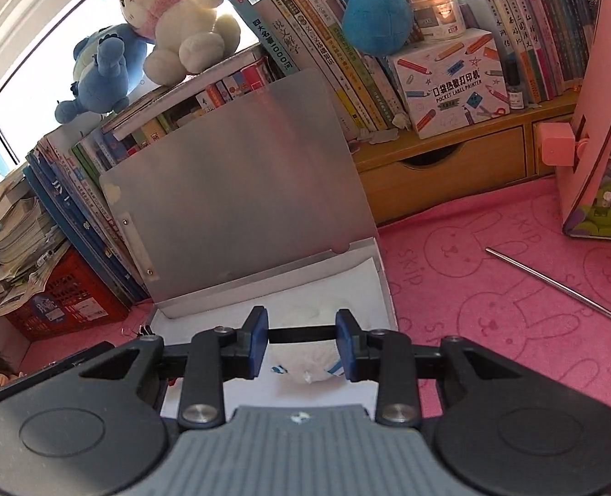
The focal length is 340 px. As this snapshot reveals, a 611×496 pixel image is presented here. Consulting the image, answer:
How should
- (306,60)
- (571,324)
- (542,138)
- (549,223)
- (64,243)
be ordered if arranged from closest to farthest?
(571,324), (542,138), (549,223), (306,60), (64,243)

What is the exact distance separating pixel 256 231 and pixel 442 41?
294 mm

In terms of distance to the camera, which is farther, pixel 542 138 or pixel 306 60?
pixel 306 60

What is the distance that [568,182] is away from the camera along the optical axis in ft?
0.860

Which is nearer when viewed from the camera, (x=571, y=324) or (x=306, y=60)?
(x=571, y=324)

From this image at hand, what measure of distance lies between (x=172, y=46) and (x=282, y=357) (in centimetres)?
36.9

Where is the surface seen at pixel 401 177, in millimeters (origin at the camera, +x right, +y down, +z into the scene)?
(107, -78, 364)

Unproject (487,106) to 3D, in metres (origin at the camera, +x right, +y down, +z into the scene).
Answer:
(0.200, -0.152, 0.310)

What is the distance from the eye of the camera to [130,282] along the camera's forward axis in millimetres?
470

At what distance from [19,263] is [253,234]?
36.8 cm

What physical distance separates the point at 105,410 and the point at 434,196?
38.1 cm

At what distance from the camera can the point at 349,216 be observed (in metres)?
0.351

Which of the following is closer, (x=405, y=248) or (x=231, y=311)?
(x=405, y=248)

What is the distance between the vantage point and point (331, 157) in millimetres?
333

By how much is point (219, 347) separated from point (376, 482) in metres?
0.059

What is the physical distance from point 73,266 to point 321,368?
39.7 cm

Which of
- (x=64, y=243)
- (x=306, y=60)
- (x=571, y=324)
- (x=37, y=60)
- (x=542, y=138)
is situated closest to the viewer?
(x=571, y=324)

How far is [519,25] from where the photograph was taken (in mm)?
256

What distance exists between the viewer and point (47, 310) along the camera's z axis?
50.9 cm

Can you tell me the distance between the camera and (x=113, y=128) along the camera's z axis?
0.362 meters

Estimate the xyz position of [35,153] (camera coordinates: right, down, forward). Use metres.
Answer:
(-0.353, -0.119, 0.328)

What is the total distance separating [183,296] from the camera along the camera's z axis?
403 millimetres

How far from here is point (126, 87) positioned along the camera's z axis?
37.6 centimetres
